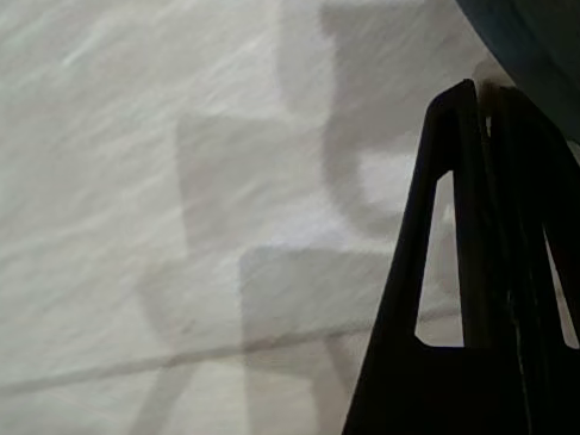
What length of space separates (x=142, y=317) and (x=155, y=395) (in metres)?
0.018

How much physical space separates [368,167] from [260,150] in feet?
0.061

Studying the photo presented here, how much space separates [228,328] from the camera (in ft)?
0.480

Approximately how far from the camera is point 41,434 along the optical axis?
0.180 metres

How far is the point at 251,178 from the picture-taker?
13.1cm

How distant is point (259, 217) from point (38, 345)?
6.1 centimetres

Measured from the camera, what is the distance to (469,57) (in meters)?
0.105

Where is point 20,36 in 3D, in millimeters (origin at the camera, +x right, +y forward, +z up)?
(-45, 138, 31)

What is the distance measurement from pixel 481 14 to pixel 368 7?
0.017 m

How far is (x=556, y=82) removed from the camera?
101mm

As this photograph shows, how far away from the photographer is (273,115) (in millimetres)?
124

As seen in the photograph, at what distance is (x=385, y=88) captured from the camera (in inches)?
4.49

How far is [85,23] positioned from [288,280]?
5.4 cm

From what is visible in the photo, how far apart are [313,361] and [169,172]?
0.042m

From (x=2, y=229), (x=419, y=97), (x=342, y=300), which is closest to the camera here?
(x=419, y=97)

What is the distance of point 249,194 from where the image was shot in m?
0.132

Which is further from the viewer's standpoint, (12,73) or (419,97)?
(12,73)

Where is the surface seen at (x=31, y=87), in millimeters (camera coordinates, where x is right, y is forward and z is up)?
(-44, 141, 23)

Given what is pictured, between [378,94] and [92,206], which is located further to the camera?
[92,206]

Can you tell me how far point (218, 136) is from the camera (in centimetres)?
13.0

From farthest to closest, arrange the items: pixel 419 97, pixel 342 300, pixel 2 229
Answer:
pixel 2 229 > pixel 342 300 > pixel 419 97

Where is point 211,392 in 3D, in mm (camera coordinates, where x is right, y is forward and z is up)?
(-14, 155, -33)
